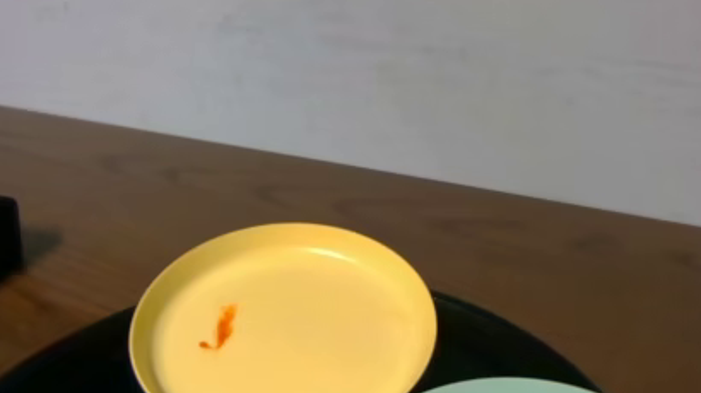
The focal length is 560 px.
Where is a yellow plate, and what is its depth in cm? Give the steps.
Pixel: (282, 332)
Edges: (130, 336), (435, 336)
Span in pixels = 435 − 130 = 305 px
Physical span ≈ 17.9 cm
Depth = focal length × physical span ÷ span in pixels = 560 × 17.9 ÷ 305 = 32.9 cm
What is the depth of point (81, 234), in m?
0.479
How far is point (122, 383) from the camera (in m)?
0.325
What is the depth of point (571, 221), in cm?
56.3
